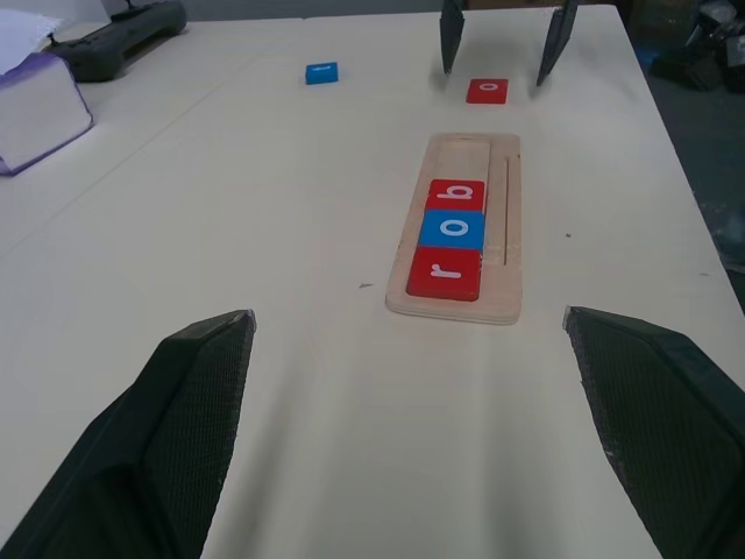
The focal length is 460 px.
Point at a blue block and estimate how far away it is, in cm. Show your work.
Position in the image: (456, 230)
Endpoints: (421, 226), (483, 232)
Span in pixels = √((483 - 421)² + (232 - 226)²) = 62 px
Real span ≈ 3.6 cm
Depth = focal length × real span / span in pixels = 460 × 3.6 / 62 = 26.7 cm
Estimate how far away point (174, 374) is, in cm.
6.9
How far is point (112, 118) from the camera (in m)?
0.47
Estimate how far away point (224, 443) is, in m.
0.08
